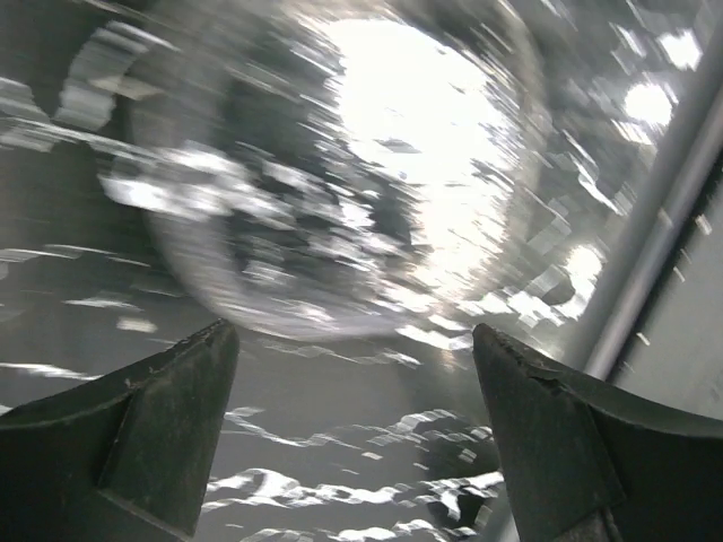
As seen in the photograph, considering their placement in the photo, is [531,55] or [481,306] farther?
[481,306]

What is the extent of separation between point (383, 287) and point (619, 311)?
13.3 cm

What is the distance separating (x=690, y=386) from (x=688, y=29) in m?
0.184

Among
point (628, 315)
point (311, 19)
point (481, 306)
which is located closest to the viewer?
point (311, 19)

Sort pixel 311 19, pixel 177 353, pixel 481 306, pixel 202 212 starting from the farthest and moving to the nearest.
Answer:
pixel 481 306 → pixel 202 212 → pixel 311 19 → pixel 177 353

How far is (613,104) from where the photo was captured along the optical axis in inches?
6.71

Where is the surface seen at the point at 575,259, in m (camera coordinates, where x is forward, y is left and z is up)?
(0.198, -0.096, 0.007)

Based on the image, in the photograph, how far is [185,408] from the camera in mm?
105

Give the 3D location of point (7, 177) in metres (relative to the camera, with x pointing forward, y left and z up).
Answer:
(0.148, 0.121, 0.033)

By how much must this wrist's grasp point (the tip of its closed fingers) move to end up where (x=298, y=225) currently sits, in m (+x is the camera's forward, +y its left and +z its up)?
(0.022, 0.023, 0.039)

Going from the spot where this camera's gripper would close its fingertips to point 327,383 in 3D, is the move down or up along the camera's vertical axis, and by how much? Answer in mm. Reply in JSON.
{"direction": "down", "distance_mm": 31}

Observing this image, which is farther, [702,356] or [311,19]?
[702,356]

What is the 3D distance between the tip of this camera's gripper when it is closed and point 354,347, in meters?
0.052

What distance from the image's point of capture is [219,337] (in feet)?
0.424

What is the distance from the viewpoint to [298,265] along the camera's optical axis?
0.178 m

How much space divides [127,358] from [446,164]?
0.154 metres

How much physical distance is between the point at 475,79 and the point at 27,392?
0.219m

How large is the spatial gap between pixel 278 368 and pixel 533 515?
0.410 feet

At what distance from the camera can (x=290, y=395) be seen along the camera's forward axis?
0.675 ft

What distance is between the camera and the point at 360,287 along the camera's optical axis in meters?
0.187

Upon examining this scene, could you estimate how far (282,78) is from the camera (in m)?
0.149

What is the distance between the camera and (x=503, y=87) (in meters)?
0.161

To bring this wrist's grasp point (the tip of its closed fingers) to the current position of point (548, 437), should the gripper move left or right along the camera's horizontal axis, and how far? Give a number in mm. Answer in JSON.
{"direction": "right", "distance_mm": 42}

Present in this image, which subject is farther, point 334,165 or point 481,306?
point 481,306

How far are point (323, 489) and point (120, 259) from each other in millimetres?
157

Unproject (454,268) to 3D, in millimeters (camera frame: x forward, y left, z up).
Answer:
(190, -40, 3)

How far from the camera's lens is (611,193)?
0.614ft
